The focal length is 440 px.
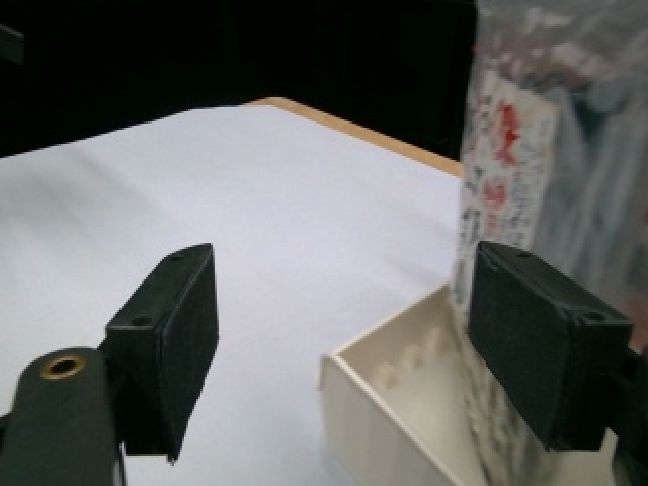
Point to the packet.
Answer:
(586, 203)

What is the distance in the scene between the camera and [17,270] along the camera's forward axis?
370mm

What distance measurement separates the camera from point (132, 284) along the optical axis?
360 millimetres

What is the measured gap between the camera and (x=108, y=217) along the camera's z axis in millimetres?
440

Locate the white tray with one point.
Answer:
(383, 403)

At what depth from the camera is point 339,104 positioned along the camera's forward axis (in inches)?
68.36

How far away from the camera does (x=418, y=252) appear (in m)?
0.408

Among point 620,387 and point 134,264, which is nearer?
point 620,387

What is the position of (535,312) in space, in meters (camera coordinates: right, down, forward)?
(0.037, 0.012, 0.078)

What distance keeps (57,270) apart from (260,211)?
7.65 inches

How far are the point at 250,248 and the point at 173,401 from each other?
0.338 meters

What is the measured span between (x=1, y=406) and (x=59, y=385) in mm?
277

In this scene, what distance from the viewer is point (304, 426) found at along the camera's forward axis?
0.859 feet

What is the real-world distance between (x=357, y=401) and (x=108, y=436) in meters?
0.148

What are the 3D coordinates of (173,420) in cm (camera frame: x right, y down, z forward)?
(-2.4, 2.9, 7.0)

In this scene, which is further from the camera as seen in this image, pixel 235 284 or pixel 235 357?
pixel 235 284

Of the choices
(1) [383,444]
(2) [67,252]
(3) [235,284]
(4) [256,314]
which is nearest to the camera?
(1) [383,444]

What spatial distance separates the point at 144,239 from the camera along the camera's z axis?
1.351 ft

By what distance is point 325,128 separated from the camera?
650 mm
